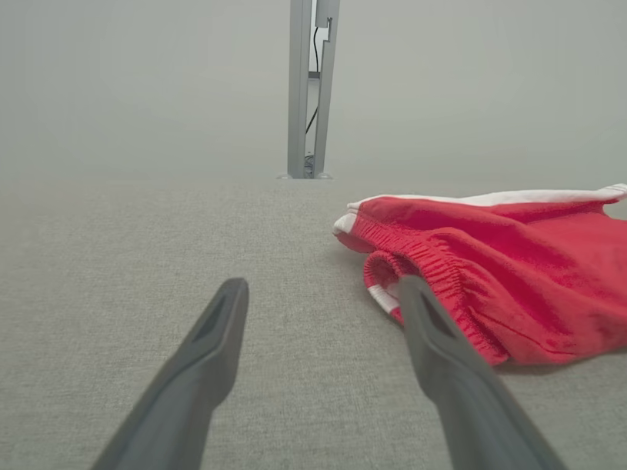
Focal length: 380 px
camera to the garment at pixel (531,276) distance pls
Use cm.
19.5
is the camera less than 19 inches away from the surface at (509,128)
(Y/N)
N
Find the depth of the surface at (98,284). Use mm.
245
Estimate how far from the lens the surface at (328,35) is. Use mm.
621
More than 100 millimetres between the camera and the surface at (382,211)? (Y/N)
Y
